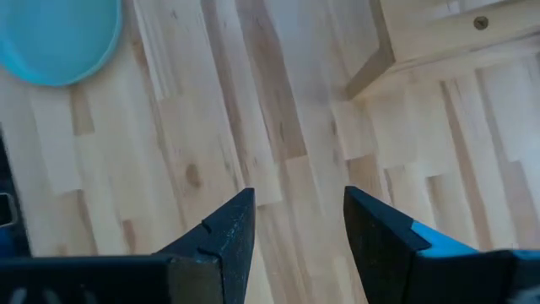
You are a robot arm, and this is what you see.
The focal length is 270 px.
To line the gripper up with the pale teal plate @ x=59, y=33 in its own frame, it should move 30.6 cm left and 7.8 cm up.
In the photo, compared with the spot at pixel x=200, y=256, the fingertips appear higher.
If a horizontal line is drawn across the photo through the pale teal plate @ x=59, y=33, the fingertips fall below it.
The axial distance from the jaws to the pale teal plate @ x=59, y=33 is 30.6 cm.
